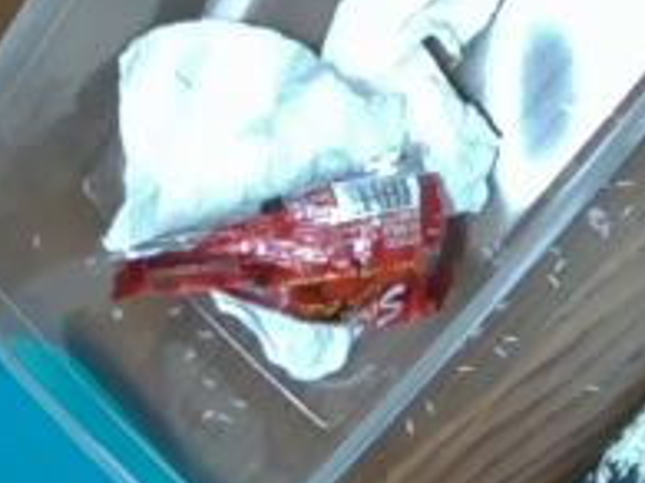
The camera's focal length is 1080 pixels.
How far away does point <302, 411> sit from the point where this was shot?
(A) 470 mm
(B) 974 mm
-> (A)
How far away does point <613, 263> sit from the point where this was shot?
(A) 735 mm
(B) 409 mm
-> (B)
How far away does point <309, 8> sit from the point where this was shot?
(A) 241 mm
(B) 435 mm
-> (B)
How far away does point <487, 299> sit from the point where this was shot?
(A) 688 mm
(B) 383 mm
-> (B)
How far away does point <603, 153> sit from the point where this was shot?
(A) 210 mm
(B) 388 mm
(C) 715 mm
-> (B)
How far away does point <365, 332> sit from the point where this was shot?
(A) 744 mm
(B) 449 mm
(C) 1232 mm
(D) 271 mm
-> (B)
